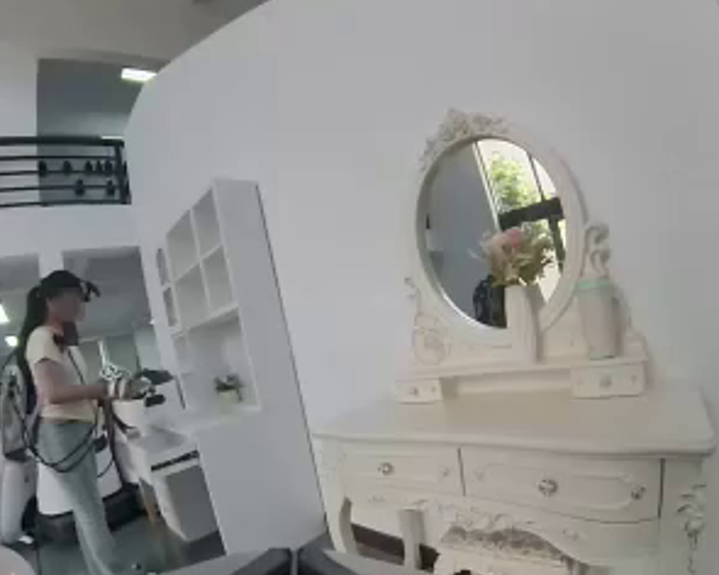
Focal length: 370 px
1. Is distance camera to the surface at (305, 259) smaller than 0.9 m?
Nope
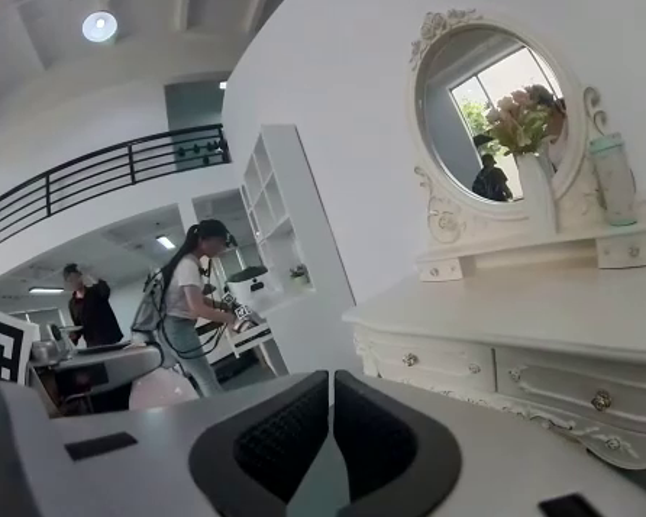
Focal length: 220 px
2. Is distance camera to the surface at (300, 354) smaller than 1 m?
Nope
